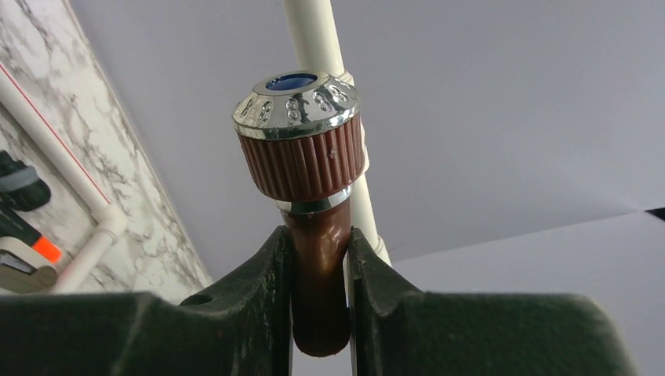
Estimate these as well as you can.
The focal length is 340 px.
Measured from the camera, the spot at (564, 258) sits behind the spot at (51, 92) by 188 millimetres.
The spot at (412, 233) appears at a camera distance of 718 millimetres.
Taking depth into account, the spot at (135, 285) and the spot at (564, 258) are 760 millimetres apart.
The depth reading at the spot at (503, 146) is 627 millimetres.
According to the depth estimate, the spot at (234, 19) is 533 millimetres from the camera.
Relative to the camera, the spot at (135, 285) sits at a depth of 530 millimetres.
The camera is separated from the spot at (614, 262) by 611 millimetres.
